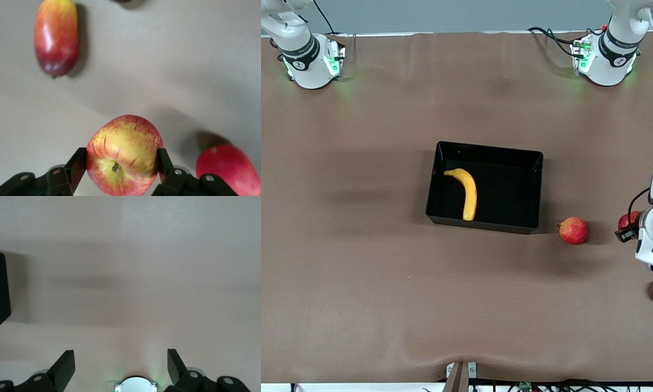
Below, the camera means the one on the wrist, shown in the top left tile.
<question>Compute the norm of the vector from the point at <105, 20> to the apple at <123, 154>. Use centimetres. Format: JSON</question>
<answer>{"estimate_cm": 21}</answer>
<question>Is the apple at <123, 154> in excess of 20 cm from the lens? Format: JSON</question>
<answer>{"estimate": false}</answer>
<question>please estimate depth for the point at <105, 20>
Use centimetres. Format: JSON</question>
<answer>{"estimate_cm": 25}</answer>
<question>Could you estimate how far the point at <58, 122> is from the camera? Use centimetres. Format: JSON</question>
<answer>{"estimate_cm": 34}</answer>
